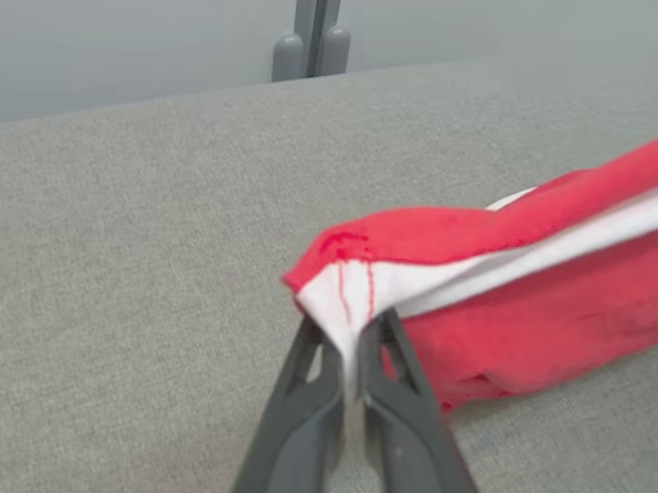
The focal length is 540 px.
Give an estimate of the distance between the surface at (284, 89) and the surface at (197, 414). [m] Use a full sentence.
The surface at (284, 89) and the surface at (197, 414) sit about 0.279m from each other.

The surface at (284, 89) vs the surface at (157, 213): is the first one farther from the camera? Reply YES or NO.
YES.

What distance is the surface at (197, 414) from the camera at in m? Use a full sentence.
The distance between the lens and the surface at (197, 414) is 0.244m.

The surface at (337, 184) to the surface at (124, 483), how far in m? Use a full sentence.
The real-world distance between the surface at (337, 184) and the surface at (124, 483) is approximately 0.210m.

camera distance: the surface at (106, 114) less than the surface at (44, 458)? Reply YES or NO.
NO.

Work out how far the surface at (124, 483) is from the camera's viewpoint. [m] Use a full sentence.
The camera is separated from the surface at (124, 483) by 0.222m.

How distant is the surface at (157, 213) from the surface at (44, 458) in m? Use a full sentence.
Taking depth into account, the surface at (44, 458) and the surface at (157, 213) are 0.144m apart.

